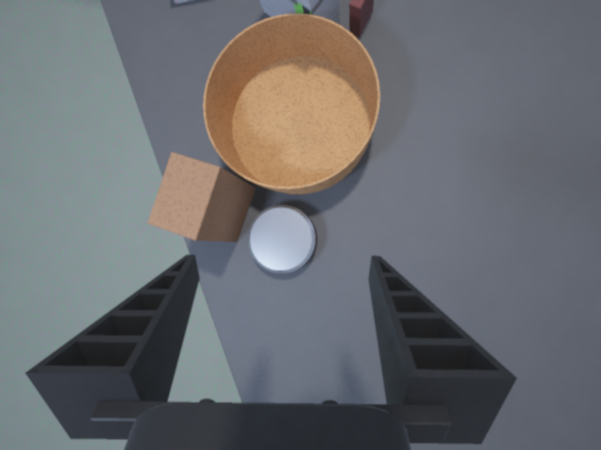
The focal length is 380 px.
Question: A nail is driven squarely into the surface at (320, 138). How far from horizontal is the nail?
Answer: ~90 deg

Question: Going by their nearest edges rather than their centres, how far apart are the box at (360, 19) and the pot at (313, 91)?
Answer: ~0.040 m

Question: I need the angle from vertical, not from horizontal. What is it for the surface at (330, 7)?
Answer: ~0 deg

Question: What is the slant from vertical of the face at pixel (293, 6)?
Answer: ~0 deg

